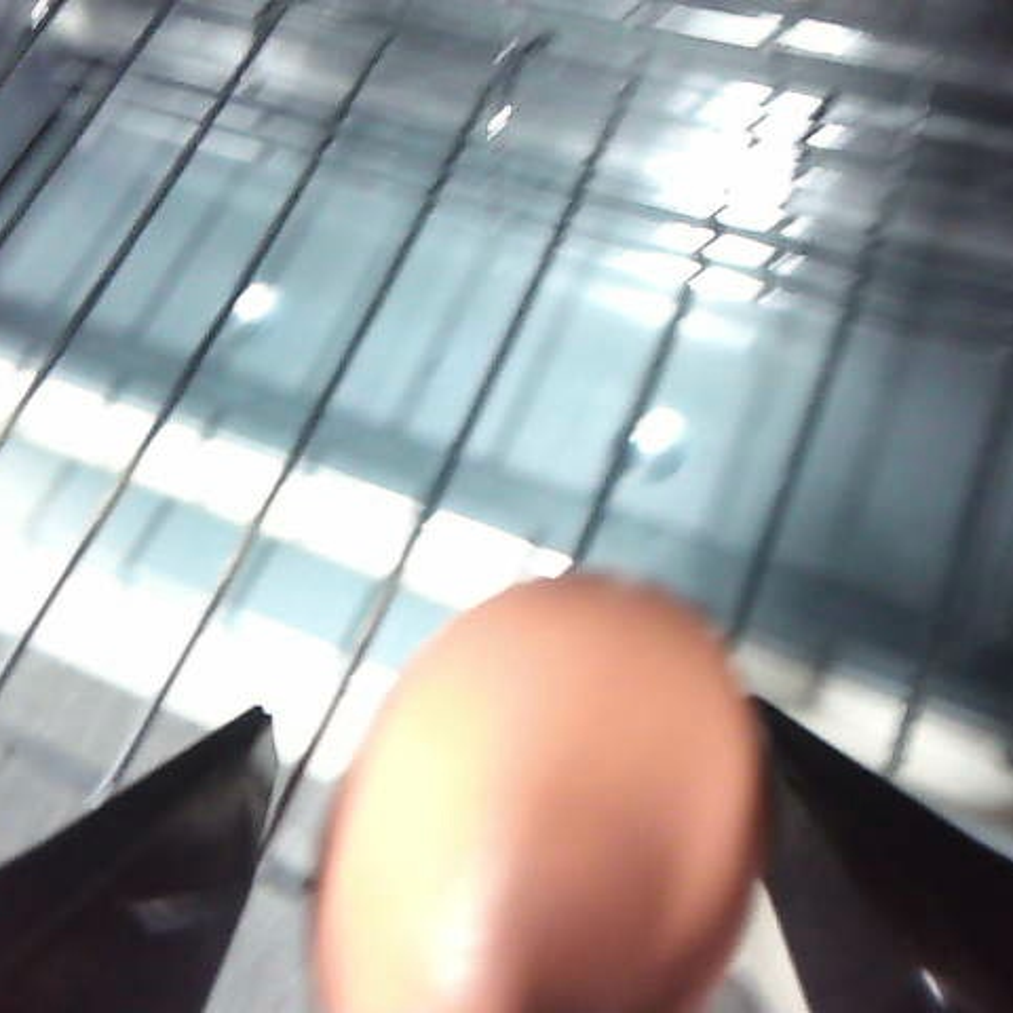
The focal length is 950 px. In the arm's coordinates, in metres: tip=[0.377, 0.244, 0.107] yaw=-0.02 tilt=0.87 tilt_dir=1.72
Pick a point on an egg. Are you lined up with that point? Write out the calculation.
Egg: pixel (545, 838)
Where the gripper would land if lowered straight down: (511, 732)
Error right in the picture: about 0.008 m
Error up in the picture: about -0.018 m
Picture right, in the arm's axes = (cos(yaw), sin(yaw)) = (cos(-0.02), sin(-0.02)) = (1.000, -0.020)
Picture up, in the arm's axes = (-sin(yaw), cos(yaw)) = (0.020, 1.000)
Move = error right * picture right + error up * picture up = 0.008 * (1.000, -0.020) + (-0.018) * (0.020, 1.000) = (0.008, -0.018) m
Target = tip + move = (0.377, 0.244) + (0.008, -0.018) = (0.385, 0.226) m
Distance to move = sqrt(0.008^2 + (-0.018)^2) = 0.01970 m
Lined up (within 0.02 m)? 0.01970 < 0.02, so yes
